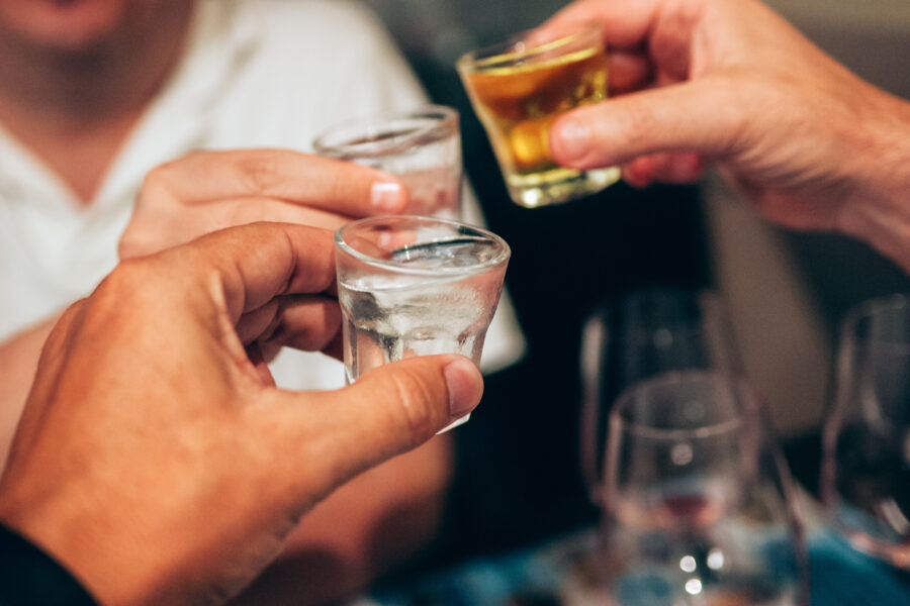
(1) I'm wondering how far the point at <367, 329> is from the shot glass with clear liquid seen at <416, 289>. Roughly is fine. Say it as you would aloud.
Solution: three centimetres
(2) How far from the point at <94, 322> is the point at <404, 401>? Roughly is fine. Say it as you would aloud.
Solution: eight centimetres
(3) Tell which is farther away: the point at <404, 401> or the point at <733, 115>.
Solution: the point at <733, 115>
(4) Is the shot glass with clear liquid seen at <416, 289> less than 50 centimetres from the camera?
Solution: yes
